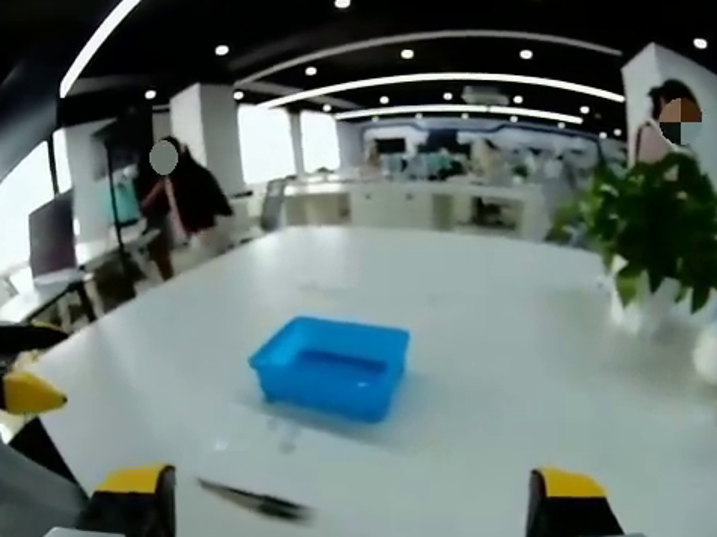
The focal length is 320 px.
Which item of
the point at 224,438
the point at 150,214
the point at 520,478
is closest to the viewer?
the point at 520,478

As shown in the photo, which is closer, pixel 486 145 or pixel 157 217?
pixel 157 217

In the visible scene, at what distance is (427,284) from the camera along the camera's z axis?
67.0 centimetres

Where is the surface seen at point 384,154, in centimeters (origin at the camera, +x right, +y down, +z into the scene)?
(40.6, -180.9, 483.5)

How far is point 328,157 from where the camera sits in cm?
537.9

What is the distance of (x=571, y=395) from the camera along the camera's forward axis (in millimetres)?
316

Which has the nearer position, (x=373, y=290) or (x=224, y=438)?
(x=224, y=438)

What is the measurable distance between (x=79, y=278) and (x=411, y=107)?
5451mm

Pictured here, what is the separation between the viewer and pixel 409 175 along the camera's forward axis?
4.938 metres

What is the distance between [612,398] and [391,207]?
8.116 ft

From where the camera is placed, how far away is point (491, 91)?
13.704 ft

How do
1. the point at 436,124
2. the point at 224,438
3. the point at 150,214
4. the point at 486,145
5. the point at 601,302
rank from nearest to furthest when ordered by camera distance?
the point at 224,438 < the point at 601,302 < the point at 150,214 < the point at 486,145 < the point at 436,124

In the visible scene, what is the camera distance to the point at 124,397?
0.347m

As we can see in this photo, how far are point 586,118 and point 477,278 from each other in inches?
220.61

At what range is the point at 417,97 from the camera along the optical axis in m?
4.936

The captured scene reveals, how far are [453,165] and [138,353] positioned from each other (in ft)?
16.275

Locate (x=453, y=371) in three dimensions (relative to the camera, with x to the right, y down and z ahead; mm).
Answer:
(126, 133, 391)

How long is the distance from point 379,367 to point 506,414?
17.4cm

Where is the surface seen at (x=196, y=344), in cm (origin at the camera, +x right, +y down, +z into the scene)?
(-27.5, 12.3, 48.4)

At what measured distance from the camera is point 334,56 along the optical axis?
135.07 inches

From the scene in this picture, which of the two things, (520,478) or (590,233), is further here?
(590,233)

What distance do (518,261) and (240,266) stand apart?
767 millimetres

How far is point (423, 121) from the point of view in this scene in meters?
5.078
